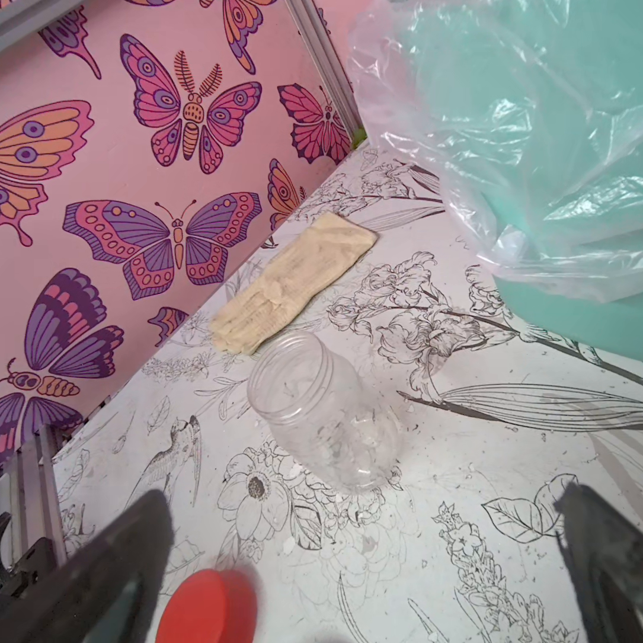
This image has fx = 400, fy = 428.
Nudge the lid at 210,611 a little rightward in the picture: are the jar at 329,418 and the lid at 210,611 then further apart or closer together? Format: JSON

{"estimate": "closer together"}

Which way should the gripper drift, left or right, to bump into the lid at 210,611? Format: JSON

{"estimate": "left"}

